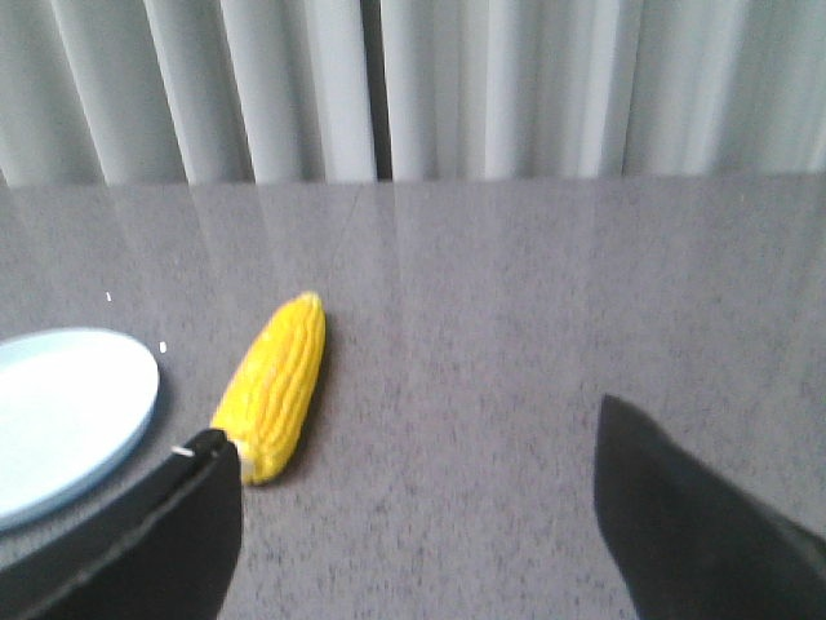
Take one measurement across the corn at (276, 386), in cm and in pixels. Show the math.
Physical size ≈ 5.0 cm
Edges: (237, 368), (308, 401)
Size in pixels = sqrt((308 - 237)^2 + (401 - 368)^2) = 78 px
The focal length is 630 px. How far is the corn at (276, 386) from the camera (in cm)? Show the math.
Distance = focal length * physical size / size in pixels = 630 * 5.0 / 78 = 40.4 cm
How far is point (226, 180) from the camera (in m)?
0.815
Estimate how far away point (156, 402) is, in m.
0.447
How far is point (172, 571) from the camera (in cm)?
8.7
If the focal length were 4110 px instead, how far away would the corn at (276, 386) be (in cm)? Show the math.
Distance = focal length * physical size / size in pixels = 4110 * 5.0 / 78 = 263.5 cm
